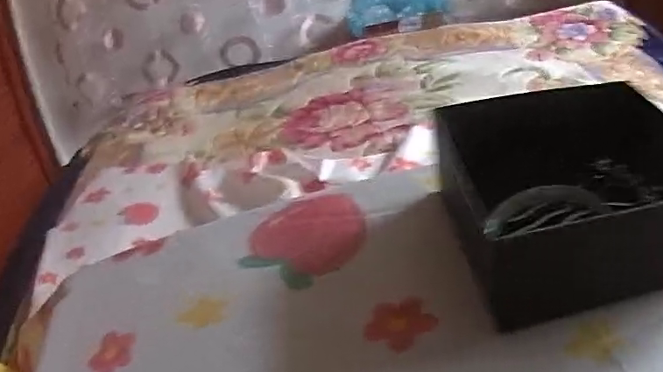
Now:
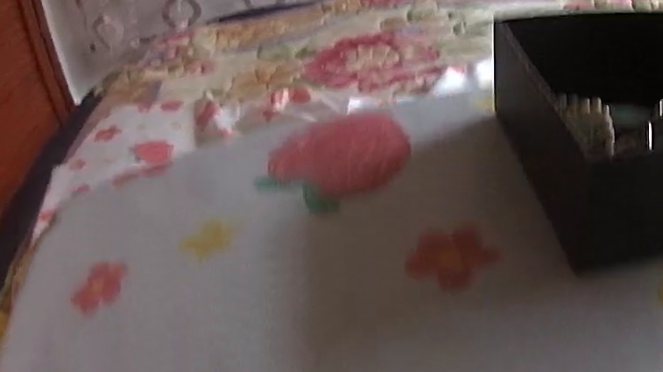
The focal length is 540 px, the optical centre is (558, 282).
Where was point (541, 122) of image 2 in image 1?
[463, 207]
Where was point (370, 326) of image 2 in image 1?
out of view
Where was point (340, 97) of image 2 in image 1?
[314, 158]
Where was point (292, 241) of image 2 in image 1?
[272, 313]
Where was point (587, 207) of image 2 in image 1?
[498, 282]
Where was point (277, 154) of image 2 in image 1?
[256, 233]
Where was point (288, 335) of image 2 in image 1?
out of view
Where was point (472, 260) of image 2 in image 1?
[416, 325]
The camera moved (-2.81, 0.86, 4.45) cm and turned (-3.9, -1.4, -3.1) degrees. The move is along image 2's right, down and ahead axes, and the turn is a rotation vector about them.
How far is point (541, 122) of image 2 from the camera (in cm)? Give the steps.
Same point in image 1: (463, 207)
Lens distortion: small
Without the rotation = (463, 207) rotated by (3.9, 1.4, 3.1) degrees = (481, 165)
Disparity in x = 481 − 541 = -60 px
Pixels from centre = 481 − 558 = -77 px
Depth = (focal length × move right − pixels from centre × move ahead) ÷ disparity = (540 × (-2.81) − (-77) × 4.45) ÷ (-60) = (-1517.4 − (-342.65)) ÷ (-60) = -1174.75 ÷ (-60) = 19.6 cm
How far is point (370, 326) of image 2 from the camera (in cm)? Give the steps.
Same point in image 1: out of view, so can't triangulate
Estimated depth ≈ 18.3 cm
